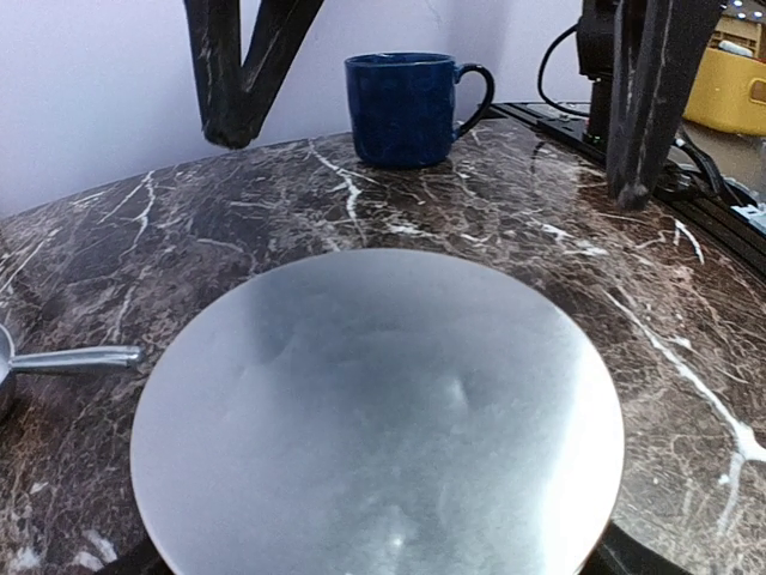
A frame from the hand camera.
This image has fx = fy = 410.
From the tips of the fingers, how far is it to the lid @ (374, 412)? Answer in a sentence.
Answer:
The Euclidean distance from the gripper fingertips to the lid @ (374, 412) is 4.8 cm.
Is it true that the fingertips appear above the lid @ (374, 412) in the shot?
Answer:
No.
